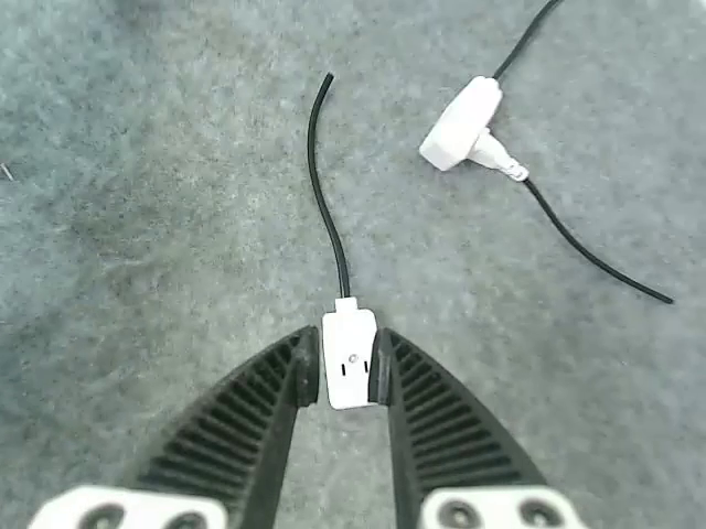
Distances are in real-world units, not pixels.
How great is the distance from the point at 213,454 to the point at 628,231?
30.1 centimetres

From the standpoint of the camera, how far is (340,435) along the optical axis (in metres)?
0.274

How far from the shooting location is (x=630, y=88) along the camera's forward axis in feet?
1.052

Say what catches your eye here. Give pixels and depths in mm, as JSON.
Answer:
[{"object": "white socket", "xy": [350, 376], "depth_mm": 259}]

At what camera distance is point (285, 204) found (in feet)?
0.912

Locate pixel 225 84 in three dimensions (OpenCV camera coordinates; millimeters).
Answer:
(-77, -101, 278)

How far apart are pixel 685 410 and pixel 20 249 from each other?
392 mm

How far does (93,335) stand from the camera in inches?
10.10

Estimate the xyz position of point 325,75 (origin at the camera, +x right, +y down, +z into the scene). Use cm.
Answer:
(-2.2, -11.0, 28.8)

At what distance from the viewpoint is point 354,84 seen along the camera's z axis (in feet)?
0.951

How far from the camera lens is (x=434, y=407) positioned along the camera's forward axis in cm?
10.3

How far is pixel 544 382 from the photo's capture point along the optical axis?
0.296 meters

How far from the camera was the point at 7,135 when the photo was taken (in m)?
0.257

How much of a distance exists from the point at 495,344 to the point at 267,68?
8.11 inches

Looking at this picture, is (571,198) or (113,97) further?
(571,198)

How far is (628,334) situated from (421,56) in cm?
21.1

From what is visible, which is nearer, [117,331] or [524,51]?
[117,331]
